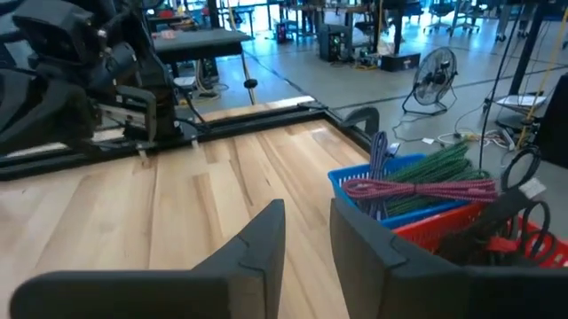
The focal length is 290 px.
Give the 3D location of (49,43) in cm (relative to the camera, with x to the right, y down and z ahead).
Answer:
(-20.8, -10.6, 25.5)

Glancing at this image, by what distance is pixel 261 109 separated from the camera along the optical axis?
0.77m

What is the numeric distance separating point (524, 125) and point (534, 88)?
3.738ft

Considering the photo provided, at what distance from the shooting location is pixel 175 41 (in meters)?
1.06

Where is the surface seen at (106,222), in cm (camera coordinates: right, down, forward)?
(-25.7, 8.9, 42.0)

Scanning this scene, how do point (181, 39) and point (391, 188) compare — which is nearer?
point (391, 188)

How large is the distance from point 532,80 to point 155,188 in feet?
12.98

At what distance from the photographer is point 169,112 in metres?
0.58

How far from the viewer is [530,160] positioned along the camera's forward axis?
1.85m

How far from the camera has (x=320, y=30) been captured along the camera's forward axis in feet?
16.18

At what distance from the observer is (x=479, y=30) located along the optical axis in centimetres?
501.9

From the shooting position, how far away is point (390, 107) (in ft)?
9.99

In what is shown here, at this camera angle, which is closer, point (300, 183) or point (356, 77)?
point (300, 183)

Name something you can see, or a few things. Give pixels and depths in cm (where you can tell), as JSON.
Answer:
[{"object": "floor fan", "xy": [433, 68], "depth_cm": 275.5}, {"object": "charger cables", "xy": [417, 184]}]

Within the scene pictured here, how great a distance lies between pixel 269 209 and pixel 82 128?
0.27m

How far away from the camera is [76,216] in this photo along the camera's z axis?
43.7cm

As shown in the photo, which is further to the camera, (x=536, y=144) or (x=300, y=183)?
(x=536, y=144)

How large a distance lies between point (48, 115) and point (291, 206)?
0.986 feet
